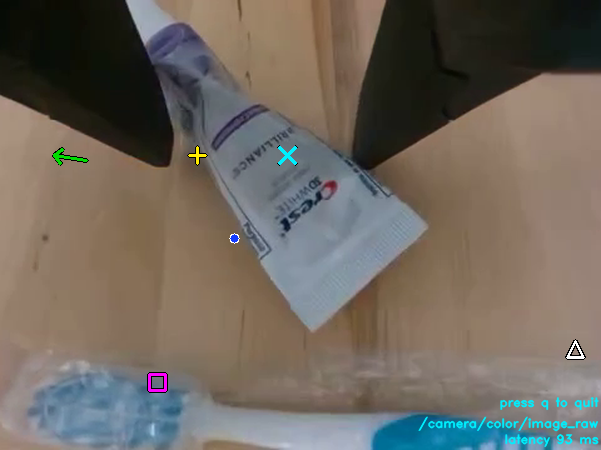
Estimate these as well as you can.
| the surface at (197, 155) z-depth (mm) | 113 |
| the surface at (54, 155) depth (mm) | 117 |
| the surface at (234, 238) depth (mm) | 104 |
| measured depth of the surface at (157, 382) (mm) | 90 |
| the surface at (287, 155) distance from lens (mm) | 92 |
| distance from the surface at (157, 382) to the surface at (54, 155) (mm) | 74 |
